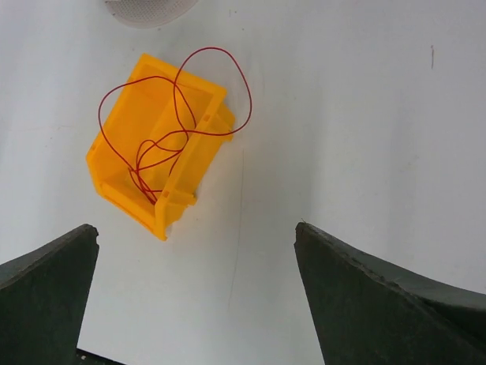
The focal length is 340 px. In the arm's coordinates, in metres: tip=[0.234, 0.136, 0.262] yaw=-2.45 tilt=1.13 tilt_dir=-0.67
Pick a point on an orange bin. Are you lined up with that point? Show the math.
Orange bin: at (141, 118)
Where the gripper would land if it went straight down: (288, 247)
Gap right in the picture ≈ -0.165 m
Gap up in the picture ≈ 0.160 m
Picture right, in the arm's axes = (cos(yaw), sin(yaw)) = (cos(-2.45), sin(-2.45)) = (-0.770, -0.638)
Picture up, in the arm's axes = (-sin(yaw), cos(yaw)) = (0.638, -0.770)
Move = gap right · picture right + gap up · picture up = -0.165 · (-0.770, -0.638) + 0.160 · (0.638, -0.770) = (0.229, -0.018) m
Target = tip + move = (0.234, 0.136) + (0.229, -0.018) = (0.463, 0.118) m
Length of the move = √(0.229² + (-0.018)²) = 0.230 m
Lined up (within 0.02 m)? 0.230 ≥ 0.02, so no
